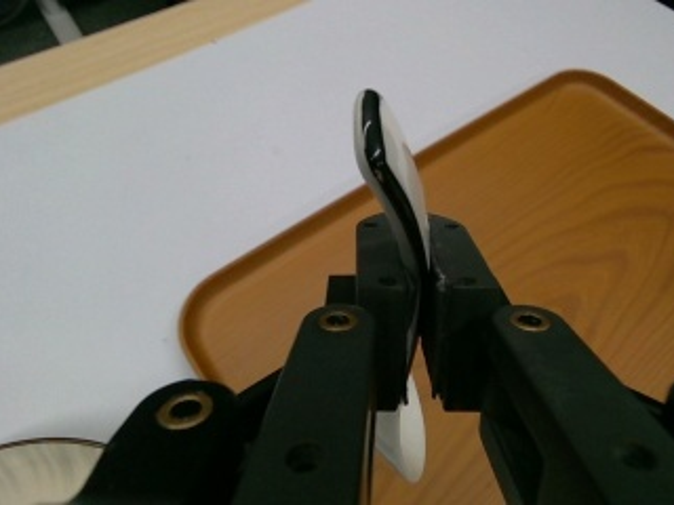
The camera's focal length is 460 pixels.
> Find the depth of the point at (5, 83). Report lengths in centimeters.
41.0 cm
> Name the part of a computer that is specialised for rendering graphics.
The GPU (graphics processing unit)
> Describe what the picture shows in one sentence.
A black robotic gripper holds a thin white object with a black edge above a brown wood-grain tray on a white surface.
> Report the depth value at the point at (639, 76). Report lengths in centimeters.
37.3 cm
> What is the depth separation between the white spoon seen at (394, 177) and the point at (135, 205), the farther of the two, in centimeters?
22.4 cm
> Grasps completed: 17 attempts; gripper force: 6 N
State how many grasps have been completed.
17 attempts
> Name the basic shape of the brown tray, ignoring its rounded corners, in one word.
Rectangle
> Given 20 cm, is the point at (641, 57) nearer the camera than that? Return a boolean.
false
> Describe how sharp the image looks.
Slightly soft and grainy
